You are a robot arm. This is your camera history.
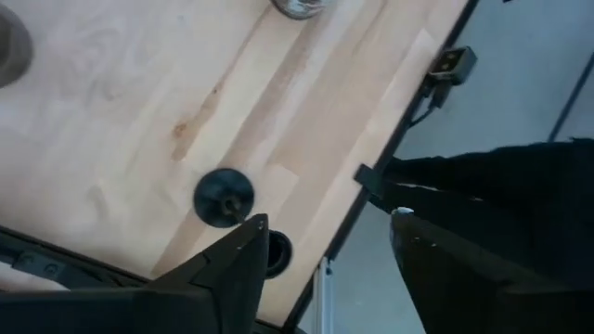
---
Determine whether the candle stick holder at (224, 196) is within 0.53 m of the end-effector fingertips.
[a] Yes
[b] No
a
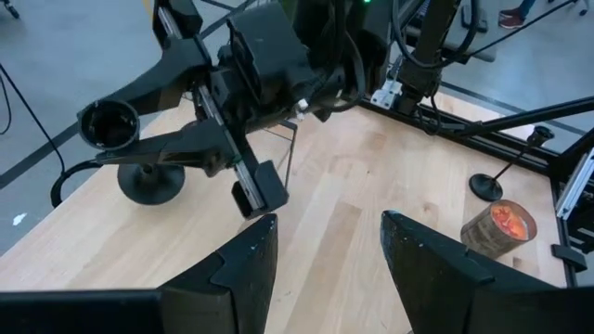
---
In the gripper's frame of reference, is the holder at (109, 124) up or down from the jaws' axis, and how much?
Up: 0.017 m.
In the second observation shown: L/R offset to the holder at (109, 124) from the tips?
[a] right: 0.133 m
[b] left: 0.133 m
b
